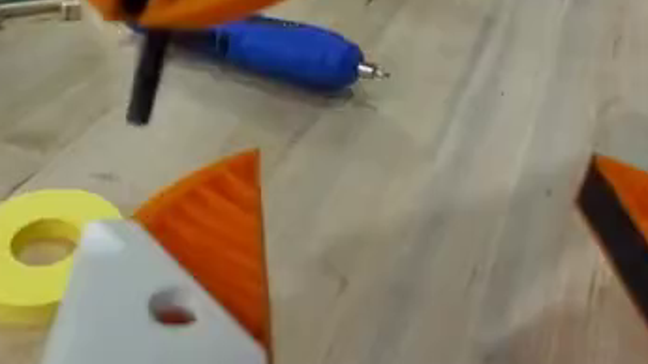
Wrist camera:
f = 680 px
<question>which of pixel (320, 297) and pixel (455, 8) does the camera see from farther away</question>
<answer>pixel (455, 8)</answer>
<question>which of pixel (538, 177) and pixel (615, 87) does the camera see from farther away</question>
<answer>pixel (615, 87)</answer>
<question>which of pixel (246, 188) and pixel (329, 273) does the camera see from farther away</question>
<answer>pixel (329, 273)</answer>
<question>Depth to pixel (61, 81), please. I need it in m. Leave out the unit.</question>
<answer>0.513</answer>
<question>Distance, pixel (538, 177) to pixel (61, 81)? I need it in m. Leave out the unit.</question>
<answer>0.357</answer>
